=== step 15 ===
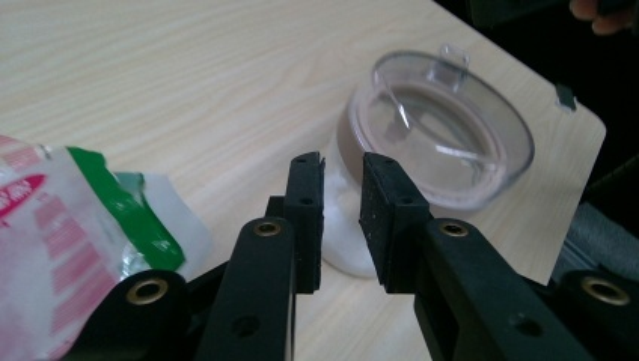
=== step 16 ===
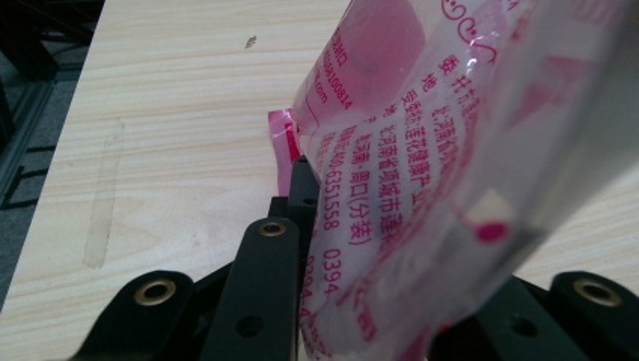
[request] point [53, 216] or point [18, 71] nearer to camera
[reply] Point [53, 216]
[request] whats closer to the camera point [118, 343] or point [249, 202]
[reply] Point [118, 343]
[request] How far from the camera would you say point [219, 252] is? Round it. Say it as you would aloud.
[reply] Six inches
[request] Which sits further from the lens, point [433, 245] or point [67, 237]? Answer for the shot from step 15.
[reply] Point [67, 237]
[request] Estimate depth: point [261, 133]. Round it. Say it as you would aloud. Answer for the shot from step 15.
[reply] Ten inches
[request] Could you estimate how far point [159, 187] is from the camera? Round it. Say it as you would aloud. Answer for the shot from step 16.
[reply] Six inches
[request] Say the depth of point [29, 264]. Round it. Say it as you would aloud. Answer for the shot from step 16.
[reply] Six inches
